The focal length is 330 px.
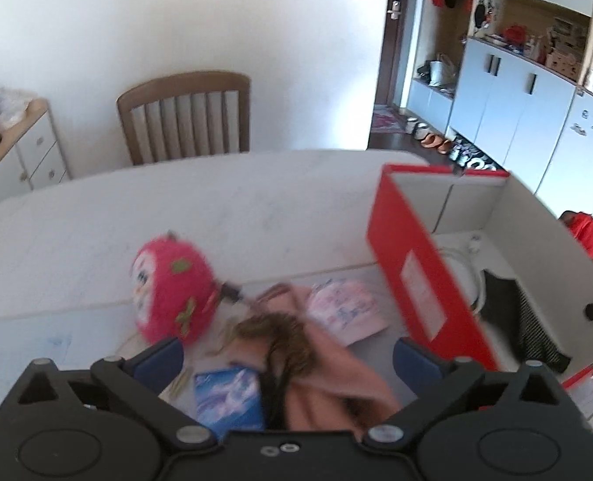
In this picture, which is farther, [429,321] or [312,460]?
[429,321]

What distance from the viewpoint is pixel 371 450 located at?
54 mm

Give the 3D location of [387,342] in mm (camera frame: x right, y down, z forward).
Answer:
(88, 97, 298)

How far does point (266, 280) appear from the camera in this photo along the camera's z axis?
351 mm

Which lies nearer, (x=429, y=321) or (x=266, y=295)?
(x=429, y=321)

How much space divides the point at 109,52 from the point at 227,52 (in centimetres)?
41.2

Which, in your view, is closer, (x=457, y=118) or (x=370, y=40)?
(x=370, y=40)

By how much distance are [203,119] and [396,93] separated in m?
2.420

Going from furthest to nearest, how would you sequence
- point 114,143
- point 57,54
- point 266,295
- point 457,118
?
point 457,118, point 114,143, point 57,54, point 266,295

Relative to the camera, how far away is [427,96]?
2.511 meters

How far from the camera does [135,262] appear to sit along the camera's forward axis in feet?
0.845

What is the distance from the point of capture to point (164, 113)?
0.987 m

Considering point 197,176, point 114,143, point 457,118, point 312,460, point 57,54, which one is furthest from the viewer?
point 457,118

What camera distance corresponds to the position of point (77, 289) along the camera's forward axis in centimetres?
32.3

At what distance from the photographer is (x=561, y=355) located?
0.263 meters

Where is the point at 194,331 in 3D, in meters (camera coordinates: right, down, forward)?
(-0.083, 0.074, 0.250)

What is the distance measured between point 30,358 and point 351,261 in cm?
38.8

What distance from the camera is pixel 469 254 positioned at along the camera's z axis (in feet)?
1.292

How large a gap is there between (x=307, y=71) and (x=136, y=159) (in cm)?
69.1

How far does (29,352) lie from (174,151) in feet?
3.130

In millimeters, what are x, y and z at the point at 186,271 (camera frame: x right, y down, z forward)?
(-85, 23, 244)

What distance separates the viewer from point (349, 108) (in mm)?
1256

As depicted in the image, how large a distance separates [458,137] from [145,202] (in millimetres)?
2569
